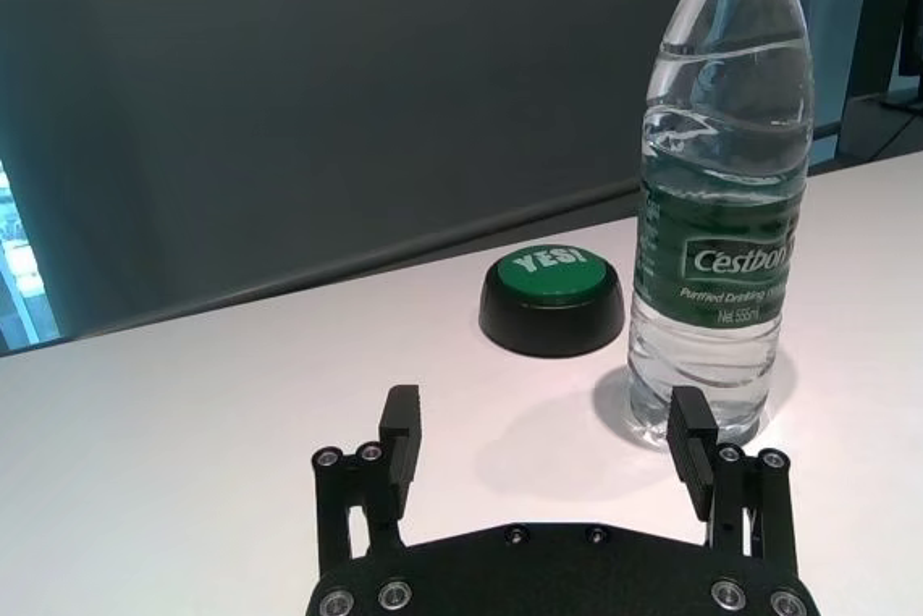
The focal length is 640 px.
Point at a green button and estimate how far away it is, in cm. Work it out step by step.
Position in the image: (547, 274)
Endpoints: (500, 275), (605, 275)
Apparent span = 605 − 500 = 105 px
Physical span ≈ 5.9 cm
Depth = focal length × physical span ÷ apparent span = 640 × 5.9 ÷ 105 = 36.0 cm
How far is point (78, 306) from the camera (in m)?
0.77
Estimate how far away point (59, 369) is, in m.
0.35
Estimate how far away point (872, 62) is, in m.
1.19
